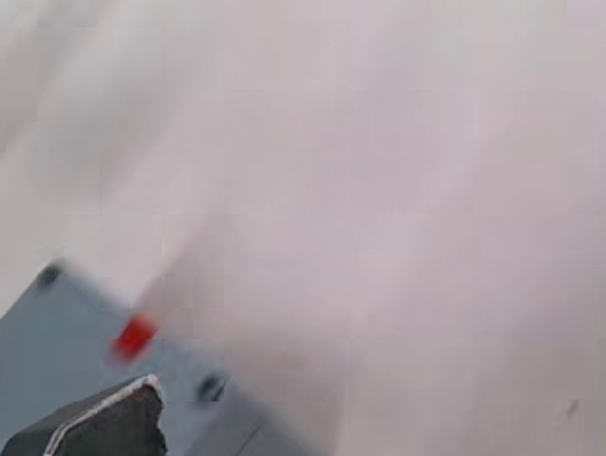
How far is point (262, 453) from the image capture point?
6.38 inches

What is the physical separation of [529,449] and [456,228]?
6.6 cm

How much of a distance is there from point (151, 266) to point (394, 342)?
3.24 inches

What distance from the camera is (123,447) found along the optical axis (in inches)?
3.57

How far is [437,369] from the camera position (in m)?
0.189

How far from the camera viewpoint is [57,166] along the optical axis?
0.279 meters

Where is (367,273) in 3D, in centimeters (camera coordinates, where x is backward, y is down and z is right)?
(-21.1, 1.3, 1.8)

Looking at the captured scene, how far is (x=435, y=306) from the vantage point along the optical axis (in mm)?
199

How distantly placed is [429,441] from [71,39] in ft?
0.744

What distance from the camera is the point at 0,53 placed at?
331 mm

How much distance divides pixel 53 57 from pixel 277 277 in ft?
0.518

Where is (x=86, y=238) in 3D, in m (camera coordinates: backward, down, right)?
(-0.253, 0.004, -0.070)

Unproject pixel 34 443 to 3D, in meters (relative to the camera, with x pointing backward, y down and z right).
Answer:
(-0.078, 0.022, -0.028)

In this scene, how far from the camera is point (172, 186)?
25.3 centimetres

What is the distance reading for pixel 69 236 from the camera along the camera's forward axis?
25.6cm

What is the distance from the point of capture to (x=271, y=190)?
0.239 metres

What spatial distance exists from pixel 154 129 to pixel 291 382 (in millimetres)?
116
